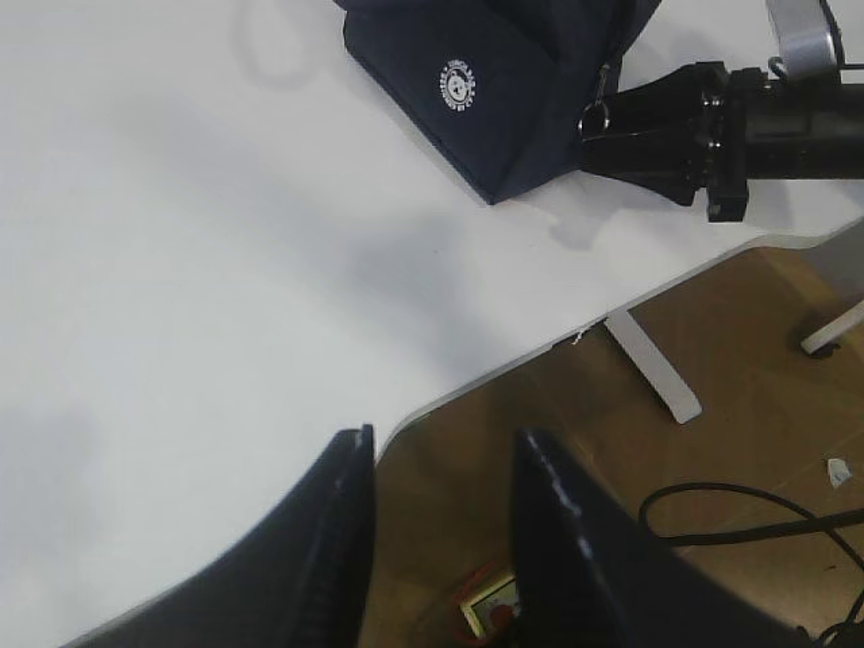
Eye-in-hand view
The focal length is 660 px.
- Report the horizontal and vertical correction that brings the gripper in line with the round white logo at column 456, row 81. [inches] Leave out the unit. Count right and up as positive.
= +0.5, +2.0
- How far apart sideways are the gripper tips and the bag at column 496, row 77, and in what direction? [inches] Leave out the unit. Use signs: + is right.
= +1.5
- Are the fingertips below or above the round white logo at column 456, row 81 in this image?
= below
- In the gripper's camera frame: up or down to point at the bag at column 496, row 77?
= up
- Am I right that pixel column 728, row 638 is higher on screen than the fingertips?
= no
